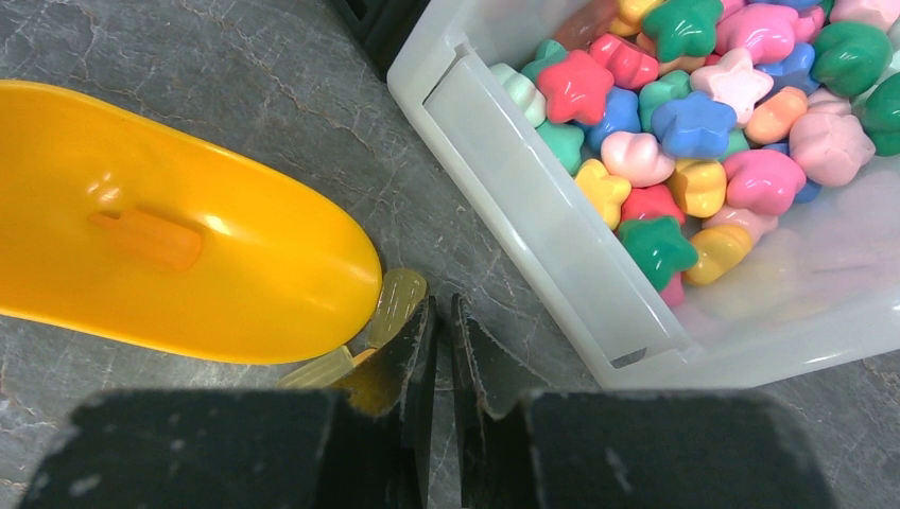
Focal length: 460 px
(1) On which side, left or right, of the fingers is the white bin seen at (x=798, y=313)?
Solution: right
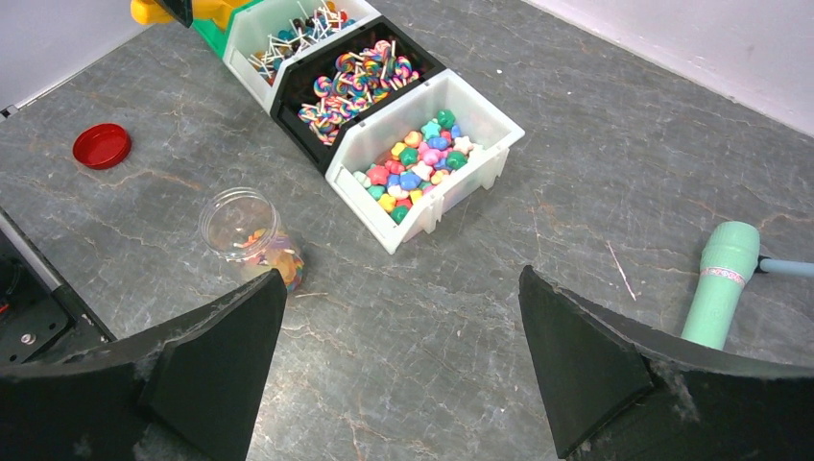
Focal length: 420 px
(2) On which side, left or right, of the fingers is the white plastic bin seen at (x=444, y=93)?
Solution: right
